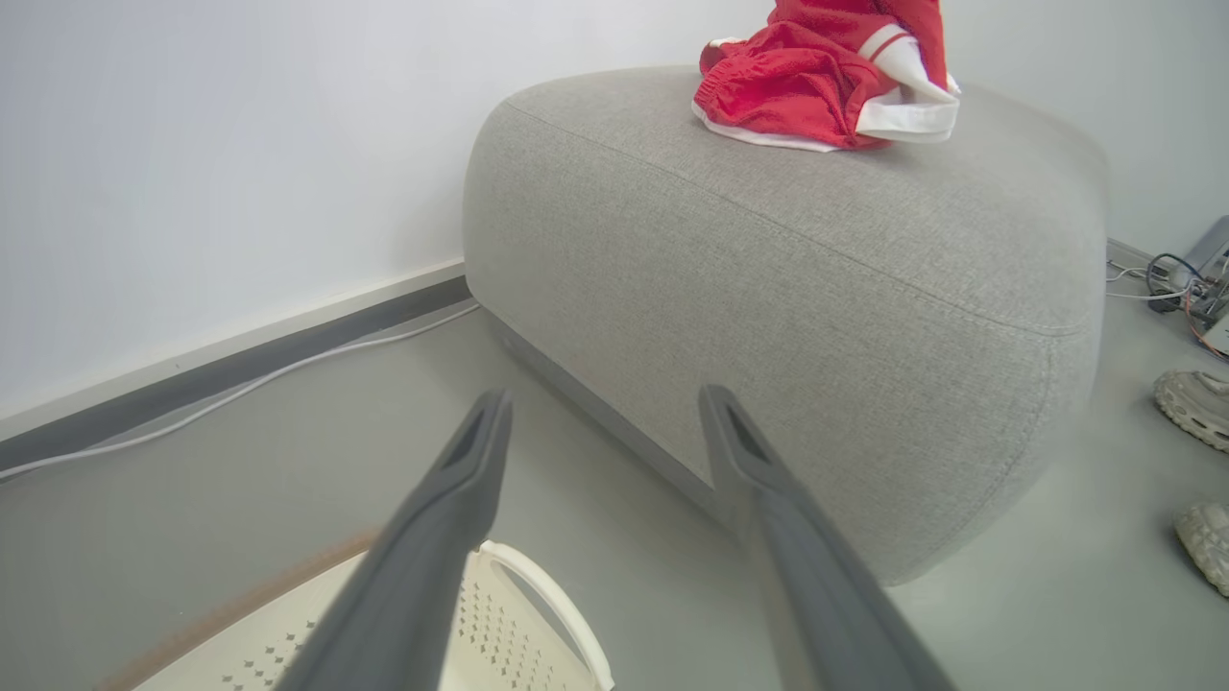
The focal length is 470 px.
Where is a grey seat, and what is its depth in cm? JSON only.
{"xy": [864, 284], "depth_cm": 28.4}
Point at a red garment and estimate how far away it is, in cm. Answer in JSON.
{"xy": [791, 83], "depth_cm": 34.5}
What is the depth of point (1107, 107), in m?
1.050
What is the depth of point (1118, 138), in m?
1.061
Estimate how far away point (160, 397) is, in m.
0.510
